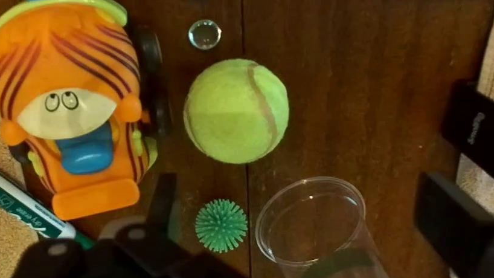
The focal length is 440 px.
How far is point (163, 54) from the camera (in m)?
0.276
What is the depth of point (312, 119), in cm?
31.9
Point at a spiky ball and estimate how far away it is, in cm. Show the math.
Position in the image: (221, 226)
Endpoints: (194, 226), (247, 226)
Size in the image = 247 − 194 = 53 px
Physical size ≈ 3.9 cm
Depth = focal length × physical size ÷ size in the image = 440 × 3.9 ÷ 53 = 32.4 cm
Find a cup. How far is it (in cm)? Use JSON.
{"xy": [341, 262], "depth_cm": 29.5}
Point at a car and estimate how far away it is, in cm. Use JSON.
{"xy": [62, 54], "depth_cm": 21.1}
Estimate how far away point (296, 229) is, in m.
0.368
